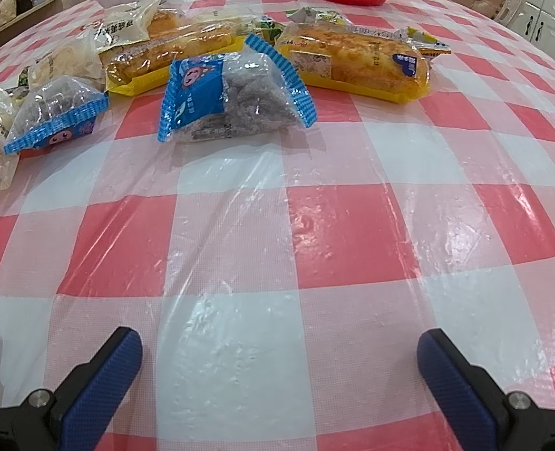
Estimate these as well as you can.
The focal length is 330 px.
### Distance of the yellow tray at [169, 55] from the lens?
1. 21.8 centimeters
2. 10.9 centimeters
1. 21.8 centimeters

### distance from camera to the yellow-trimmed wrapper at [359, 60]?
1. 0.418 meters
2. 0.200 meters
2. 0.200 meters

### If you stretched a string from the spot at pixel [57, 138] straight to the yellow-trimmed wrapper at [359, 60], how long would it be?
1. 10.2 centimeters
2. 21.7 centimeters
2. 21.7 centimeters

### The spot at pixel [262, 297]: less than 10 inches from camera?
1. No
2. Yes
2. Yes

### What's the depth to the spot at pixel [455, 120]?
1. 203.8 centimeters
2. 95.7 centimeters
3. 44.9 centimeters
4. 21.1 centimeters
4. 21.1 centimeters

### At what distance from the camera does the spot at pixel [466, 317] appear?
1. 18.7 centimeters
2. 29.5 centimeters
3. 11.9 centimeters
3. 11.9 centimeters

